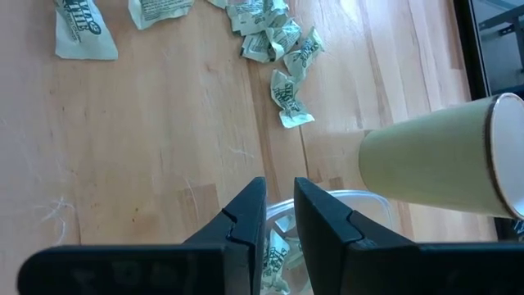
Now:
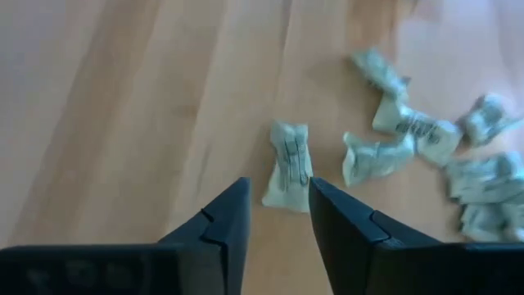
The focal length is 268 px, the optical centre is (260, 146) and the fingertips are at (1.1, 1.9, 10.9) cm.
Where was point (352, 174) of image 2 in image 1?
[143, 18]
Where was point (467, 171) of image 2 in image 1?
[241, 9]
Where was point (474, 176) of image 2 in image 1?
[247, 12]
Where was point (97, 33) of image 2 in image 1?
out of view
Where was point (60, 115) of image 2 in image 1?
out of view
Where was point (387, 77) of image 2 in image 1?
out of view
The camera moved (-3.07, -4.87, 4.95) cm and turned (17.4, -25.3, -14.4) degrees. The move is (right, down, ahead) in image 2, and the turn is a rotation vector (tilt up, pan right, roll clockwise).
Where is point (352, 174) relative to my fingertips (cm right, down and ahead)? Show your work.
In image 1: (143, 18)
Lens distortion: small
Corrected for the turn = (143, 18) rotated by (-17.4, 25.3, 14.4) degrees = (292, 106)
Shift in y = 106 - 174 = -68 px
Pixels from centre = 106 - 146 = -40 px
Depth = (focal length * move down - pixels from centre * move ahead) / shift = (268 * (-4.87) - (-40) * 4.95) / (-68) = (-1305.16 - (-198)) / (-68) = -1107.16 / (-68) = 16.3 cm
Right of the camera = (x - centre x) * depth / focal length = (352 - 260) * 16.3 / 268 = 5.6 cm
Down from the camera = (y - centre y) * depth / focal length = (174 - 146) * 16.3 / 268 = 1.7 cm
Offset = (right, down, depth) - fingertips = (5.6, 1.7, 16.3) - (1.1, 1.9, 10.9) = (4.5, -0.2, 5.4) cm
Is that point where the fingertips would close? no
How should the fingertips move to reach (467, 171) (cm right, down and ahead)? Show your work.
In image 1: (241, 9)
Lens distortion: small
Corrected for the turn = (241, 9) rotated by (-17.4, 25.3, 14.4) degrees = (385, 108)
Shift in x = 385 - 467 = -82 px
Pixels from centre = 385 - 260 = 125 px
Depth = (focal length * move right - pixels from centre * move ahead) / shift = (268 * (-3.07) - 125 * 4.95) / (-82) = (-822.76 - 618.75) / (-82) = -1441.51 / (-82) = 17.6 cm
Right of the camera ≈ 13.8 cm
Down from the camera ≈ 1.7 cm
Offset = (right, down, depth) - fingertips = (13.8, 1.7, 17.6) - (1.1, 1.9, 10.9) = (12.7, -0.2, 6.7) cm
Is that point where the fingertips would close? no
